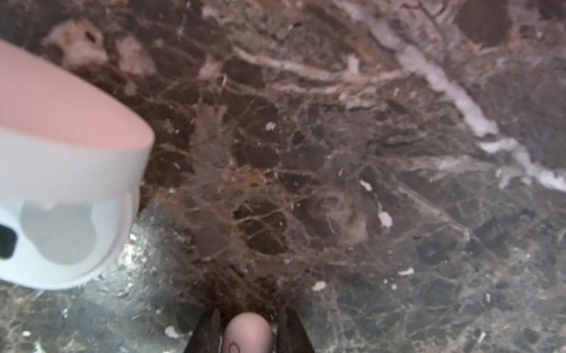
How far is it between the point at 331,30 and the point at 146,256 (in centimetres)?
8.2

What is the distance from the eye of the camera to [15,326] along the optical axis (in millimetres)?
89

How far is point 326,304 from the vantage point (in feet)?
0.349

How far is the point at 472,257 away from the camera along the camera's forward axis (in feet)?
0.365

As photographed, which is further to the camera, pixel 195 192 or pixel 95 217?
pixel 195 192

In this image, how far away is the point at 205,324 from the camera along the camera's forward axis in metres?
0.083

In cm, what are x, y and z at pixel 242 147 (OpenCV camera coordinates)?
(-1.2, -0.8, 8.7)

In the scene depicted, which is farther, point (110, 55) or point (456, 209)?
point (456, 209)

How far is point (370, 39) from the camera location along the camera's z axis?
0.085 m

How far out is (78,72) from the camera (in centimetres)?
7.3

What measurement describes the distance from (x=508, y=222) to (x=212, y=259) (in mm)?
96

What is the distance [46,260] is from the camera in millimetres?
67

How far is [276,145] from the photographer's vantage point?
0.290 feet

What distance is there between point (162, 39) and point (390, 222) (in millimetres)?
85

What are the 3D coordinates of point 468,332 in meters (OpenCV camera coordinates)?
(0.064, 0.051, 0.120)

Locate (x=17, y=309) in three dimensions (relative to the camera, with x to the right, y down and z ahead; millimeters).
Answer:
(-82, 39, 87)

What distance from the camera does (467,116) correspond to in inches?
3.80

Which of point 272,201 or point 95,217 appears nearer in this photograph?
point 95,217

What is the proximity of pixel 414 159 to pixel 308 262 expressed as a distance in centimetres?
4.4

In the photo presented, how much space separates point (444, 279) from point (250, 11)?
101 millimetres

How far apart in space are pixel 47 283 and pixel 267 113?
0.068m
